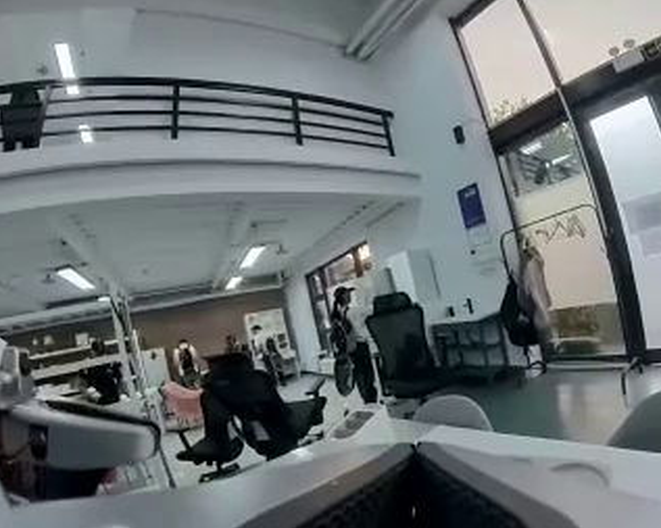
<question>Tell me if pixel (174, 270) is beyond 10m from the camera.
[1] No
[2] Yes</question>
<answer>[1]</answer>
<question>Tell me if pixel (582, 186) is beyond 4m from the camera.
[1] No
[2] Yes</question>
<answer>[1]</answer>
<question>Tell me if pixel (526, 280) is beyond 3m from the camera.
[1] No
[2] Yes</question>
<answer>[1]</answer>
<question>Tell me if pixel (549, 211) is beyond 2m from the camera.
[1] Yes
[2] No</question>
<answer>[1]</answer>
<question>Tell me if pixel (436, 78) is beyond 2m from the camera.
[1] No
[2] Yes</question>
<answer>[2]</answer>
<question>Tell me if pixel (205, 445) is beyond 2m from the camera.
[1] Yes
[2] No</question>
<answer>[1]</answer>
